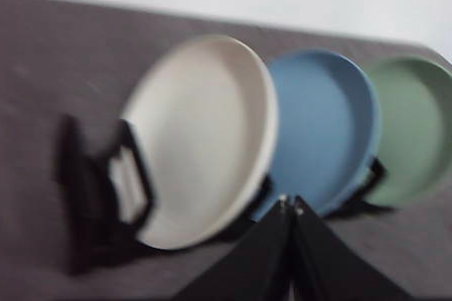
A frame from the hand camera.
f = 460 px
the blue plate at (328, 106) ahead of fingertips along the approach axis	37.1cm
the blue plate left-right offset relative to the gripper	right 4.3cm
